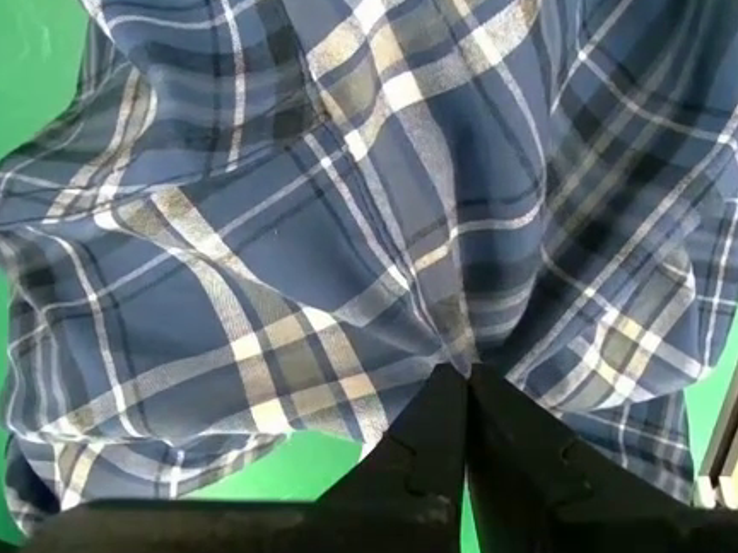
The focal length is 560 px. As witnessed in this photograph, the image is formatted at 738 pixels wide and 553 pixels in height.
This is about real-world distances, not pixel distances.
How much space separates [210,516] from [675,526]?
2.9cm

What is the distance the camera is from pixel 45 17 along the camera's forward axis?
7.29 inches

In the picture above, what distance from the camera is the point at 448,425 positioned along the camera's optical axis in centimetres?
7.6

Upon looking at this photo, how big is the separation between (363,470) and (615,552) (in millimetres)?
31

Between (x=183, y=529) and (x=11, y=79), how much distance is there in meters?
0.205

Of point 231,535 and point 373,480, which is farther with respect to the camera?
point 373,480

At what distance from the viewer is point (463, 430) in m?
0.076

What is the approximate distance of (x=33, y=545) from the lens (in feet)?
0.120

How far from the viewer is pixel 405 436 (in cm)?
7.3

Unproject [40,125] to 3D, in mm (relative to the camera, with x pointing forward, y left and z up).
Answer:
(196, 113, 52)

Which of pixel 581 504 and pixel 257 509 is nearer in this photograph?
pixel 257 509

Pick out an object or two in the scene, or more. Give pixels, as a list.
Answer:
- plaid cloth (462, 343)

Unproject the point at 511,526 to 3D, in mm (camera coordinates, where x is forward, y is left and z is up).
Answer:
(68, -18, -32)

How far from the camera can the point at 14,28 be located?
0.186 m

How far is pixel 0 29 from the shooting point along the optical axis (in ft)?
0.609

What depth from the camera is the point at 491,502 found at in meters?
0.078
